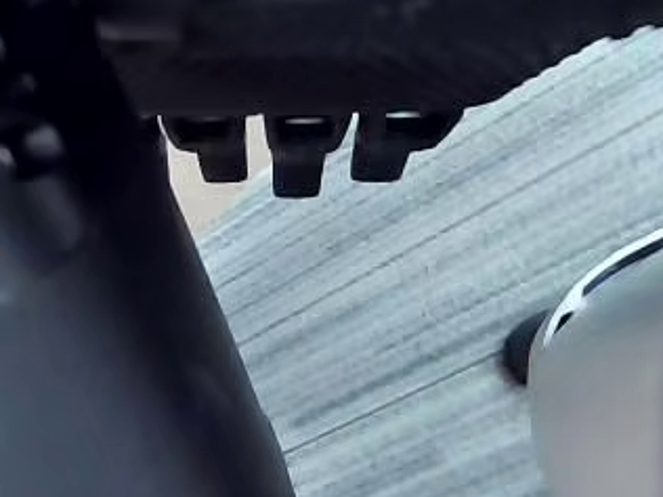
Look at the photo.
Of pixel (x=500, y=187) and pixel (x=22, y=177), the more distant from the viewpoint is pixel (x=500, y=187).
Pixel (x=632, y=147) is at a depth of 59 centimeters.
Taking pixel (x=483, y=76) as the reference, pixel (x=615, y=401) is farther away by 9 centimeters.
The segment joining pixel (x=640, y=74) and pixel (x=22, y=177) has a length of 64 centimeters.
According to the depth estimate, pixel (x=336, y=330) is 62 centimeters from the camera.
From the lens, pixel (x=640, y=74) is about 60 centimeters away.
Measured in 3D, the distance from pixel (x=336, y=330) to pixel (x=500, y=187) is 19 centimeters.
